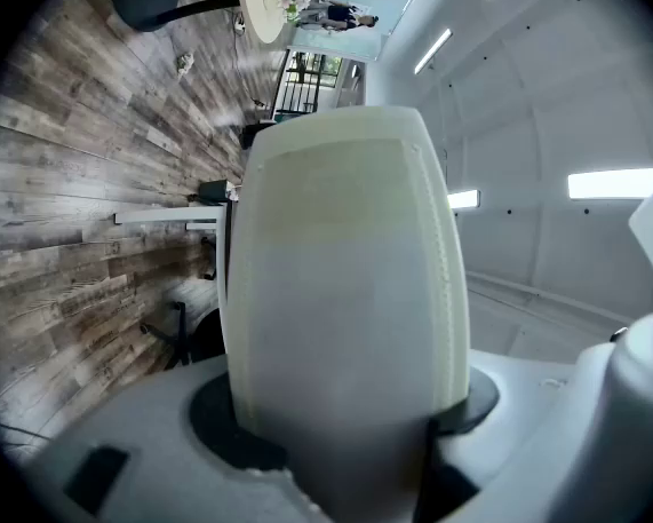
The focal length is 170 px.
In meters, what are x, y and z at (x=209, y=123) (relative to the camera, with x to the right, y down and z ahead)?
(-1.207, -1.382, 1.292)

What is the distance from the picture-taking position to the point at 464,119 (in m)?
2.17

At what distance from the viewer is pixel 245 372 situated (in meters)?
0.06

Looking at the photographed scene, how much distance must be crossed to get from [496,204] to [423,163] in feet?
10.63

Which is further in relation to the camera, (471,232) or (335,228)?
(471,232)

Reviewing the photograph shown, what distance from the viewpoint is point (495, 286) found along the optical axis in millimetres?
1806

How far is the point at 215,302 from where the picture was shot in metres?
1.82

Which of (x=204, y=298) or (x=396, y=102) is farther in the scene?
(x=396, y=102)

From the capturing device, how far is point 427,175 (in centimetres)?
6.1

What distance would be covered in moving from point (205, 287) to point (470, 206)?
3047 mm

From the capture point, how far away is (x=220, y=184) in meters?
1.40

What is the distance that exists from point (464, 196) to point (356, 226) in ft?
7.82

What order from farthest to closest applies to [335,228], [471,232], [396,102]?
1. [396,102]
2. [471,232]
3. [335,228]

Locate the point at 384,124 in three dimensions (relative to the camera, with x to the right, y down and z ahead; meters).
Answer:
(0.026, -0.065, 0.065)

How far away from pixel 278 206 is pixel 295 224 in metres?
0.01

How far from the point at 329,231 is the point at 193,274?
6.104 ft

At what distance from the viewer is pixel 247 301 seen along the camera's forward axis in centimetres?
6.9

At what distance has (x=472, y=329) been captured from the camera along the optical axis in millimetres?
2129

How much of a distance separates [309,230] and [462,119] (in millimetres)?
4421

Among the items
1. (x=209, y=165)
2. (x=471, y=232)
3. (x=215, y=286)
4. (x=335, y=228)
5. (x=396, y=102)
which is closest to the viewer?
(x=335, y=228)

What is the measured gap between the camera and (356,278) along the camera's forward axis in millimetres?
57

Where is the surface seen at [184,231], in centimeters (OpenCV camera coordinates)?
(-123.6, -25.1, 127.9)

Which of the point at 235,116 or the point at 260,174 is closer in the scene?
the point at 260,174
